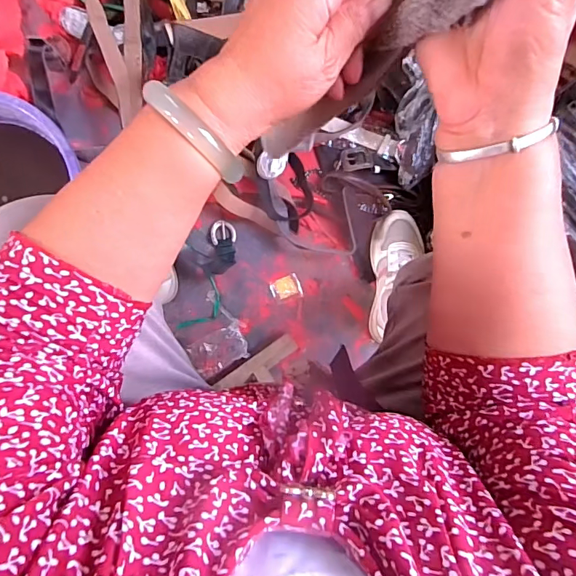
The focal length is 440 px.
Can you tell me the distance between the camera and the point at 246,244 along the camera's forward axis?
81.9 cm

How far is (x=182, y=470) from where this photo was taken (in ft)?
0.841

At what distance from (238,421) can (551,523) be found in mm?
189

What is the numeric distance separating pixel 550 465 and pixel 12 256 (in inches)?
13.18

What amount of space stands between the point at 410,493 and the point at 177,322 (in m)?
0.636

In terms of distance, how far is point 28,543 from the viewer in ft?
0.625

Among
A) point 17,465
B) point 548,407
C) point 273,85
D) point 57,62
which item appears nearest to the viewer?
point 17,465

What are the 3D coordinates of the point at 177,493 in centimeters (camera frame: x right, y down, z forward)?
(-6.1, 11.4, 24.6)

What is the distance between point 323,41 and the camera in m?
0.243

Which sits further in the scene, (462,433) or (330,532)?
(462,433)

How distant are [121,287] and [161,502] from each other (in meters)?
0.126

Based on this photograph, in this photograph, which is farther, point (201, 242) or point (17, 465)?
point (201, 242)

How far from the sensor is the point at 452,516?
238mm

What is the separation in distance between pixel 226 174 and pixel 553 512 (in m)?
0.259

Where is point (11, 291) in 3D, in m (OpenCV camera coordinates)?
(-0.159, 0.002, 0.254)

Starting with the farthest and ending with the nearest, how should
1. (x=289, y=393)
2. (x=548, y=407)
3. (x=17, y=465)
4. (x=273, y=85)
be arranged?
(x=289, y=393) > (x=548, y=407) > (x=273, y=85) > (x=17, y=465)

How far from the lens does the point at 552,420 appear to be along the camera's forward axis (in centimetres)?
27.9

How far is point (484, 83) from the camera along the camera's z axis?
246 mm

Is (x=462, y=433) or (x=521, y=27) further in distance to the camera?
(x=462, y=433)

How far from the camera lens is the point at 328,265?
834mm

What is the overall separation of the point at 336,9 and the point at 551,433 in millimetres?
278

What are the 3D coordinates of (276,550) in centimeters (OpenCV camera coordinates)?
(-0.6, 13.7, 23.1)

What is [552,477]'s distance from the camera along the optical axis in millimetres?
248
